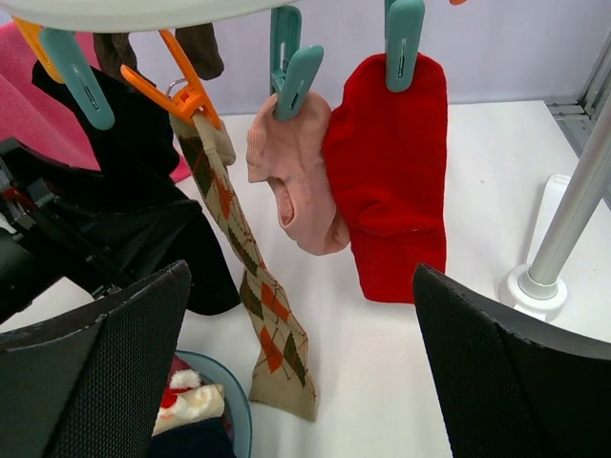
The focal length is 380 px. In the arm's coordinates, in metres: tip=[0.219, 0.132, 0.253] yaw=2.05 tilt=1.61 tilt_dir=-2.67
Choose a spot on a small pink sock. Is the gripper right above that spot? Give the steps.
Small pink sock: at (290, 176)
Where the gripper would land: (340, 432)
Gap right in the picture ≈ -0.012 m
Gap up in the picture ≈ 0.091 m
Picture right, in the arm's axes = (cos(yaw), sin(yaw)) = (cos(2.05), sin(2.05)) = (-0.461, 0.887)
Picture up, in the arm's axes = (-sin(yaw), cos(yaw)) = (-0.887, -0.461)
Move = gap right × picture right + gap up × picture up = -0.012 × (-0.461, 0.887) + 0.091 × (-0.887, -0.461) = (-0.075, -0.053) m
Goal = tip + move = (0.219, 0.132) + (-0.075, -0.053) = (0.144, 0.079) m
Length of the move = √((-0.075)² + (-0.053)²) = 0.092 m
Lined up (within 0.02 m)? 0.092 ≥ 0.02, so no
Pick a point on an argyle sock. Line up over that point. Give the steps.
Argyle sock: at (258, 286)
Where the gripper would land: (340, 432)
Gap right in the picture ≈ -0.058 m
Gap up in the picture ≈ 0.089 m
Picture right, in the arm's axes = (cos(yaw), sin(yaw)) = (cos(2.05), sin(2.05)) = (-0.461, 0.887)
Picture up, in the arm's axes = (-sin(yaw), cos(yaw)) = (-0.887, -0.461)
Move = gap right × picture right + gap up × picture up = -0.058 × (-0.461, 0.887) + 0.089 × (-0.887, -0.461) = (-0.052, -0.092) m
Goal = tip + move = (0.219, 0.132) + (-0.052, -0.092) = (0.167, 0.040) m
Length of the move = √((-0.052)² + (-0.092)²) = 0.106 m
Lined up to begin with (within 0.02 m)? 0.106 ≥ 0.02, so no
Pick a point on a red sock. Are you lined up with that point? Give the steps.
Red sock: at (392, 182)
Where the gripper would land: (340, 432)
Gap right in the picture ≈ 0.054 m
Gap up in the picture ≈ 0.107 m
Picture right, in the arm's axes = (cos(yaw), sin(yaw)) = (cos(2.05), sin(2.05)) = (-0.461, 0.887)
Picture up, in the arm's axes = (-sin(yaw), cos(yaw)) = (-0.887, -0.461)
Move = gap right × picture right + gap up × picture up = 0.054 × (-0.461, 0.887) + 0.107 × (-0.887, -0.461) = (-0.120, -0.001) m
Goal = tip + move = (0.219, 0.132) + (-0.120, -0.001) = (0.099, 0.131) m
Length of the move = √((-0.120)² + (-0.001)²) = 0.120 m
Lined up (within 0.02 m)? 0.120 ≥ 0.02, so no
